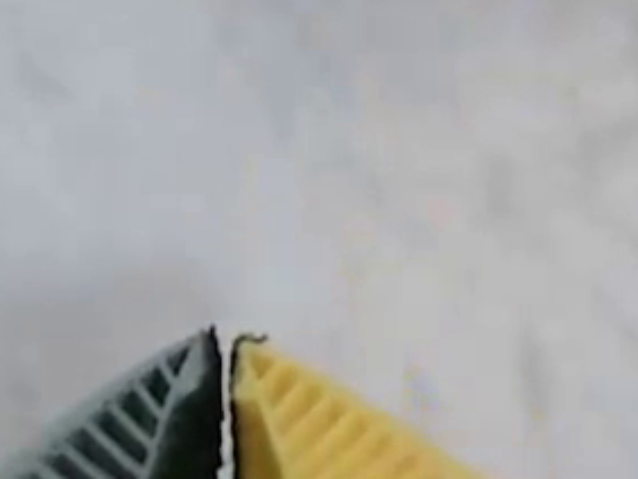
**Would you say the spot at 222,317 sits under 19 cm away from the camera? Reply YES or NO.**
YES

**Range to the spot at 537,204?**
Looks like 15.1 cm.

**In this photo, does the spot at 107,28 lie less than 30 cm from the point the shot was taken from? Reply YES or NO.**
YES

